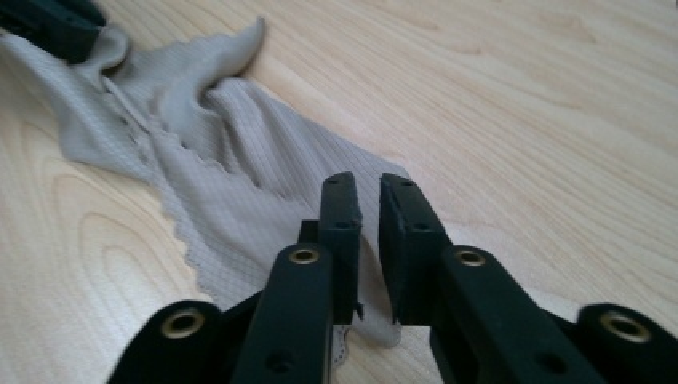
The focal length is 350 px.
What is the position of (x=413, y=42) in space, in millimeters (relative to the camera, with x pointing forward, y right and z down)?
(219, 47, -94)

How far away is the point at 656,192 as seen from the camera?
0.540ft

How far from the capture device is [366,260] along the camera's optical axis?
0.415ft

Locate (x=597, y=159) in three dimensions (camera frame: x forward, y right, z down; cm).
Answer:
(17.4, 13.1, -1.6)

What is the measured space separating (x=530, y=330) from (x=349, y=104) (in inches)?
6.20

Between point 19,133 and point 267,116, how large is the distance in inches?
5.24

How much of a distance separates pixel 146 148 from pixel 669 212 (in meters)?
0.247

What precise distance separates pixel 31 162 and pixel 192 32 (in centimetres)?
11.8

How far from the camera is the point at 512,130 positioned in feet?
0.601

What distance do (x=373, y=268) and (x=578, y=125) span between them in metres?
0.145

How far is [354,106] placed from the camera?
0.192 metres

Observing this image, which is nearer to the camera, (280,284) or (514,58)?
(280,284)

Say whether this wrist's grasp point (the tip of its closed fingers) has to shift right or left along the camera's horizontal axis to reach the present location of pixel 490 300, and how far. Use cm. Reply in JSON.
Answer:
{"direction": "right", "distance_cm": 1.7}

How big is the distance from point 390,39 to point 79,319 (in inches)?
8.55

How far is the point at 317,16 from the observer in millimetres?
232

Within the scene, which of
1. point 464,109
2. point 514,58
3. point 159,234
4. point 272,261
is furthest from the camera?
point 514,58

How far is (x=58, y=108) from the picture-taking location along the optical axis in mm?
173

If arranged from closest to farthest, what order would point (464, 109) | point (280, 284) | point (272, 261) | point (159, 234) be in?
point (280, 284)
point (272, 261)
point (159, 234)
point (464, 109)

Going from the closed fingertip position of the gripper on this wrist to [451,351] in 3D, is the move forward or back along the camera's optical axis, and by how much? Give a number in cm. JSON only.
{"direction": "back", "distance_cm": 4.5}

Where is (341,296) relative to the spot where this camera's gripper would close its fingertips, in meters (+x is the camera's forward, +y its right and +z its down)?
(-0.036, -0.008, 0.017)

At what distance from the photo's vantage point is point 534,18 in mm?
232

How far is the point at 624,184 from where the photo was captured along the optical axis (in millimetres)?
167

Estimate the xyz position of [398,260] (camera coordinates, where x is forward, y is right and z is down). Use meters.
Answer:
(0.079, 0.014, 0.015)

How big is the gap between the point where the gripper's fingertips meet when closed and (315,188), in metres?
0.042

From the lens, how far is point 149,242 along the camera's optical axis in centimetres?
15.1

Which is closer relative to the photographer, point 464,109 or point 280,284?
point 280,284
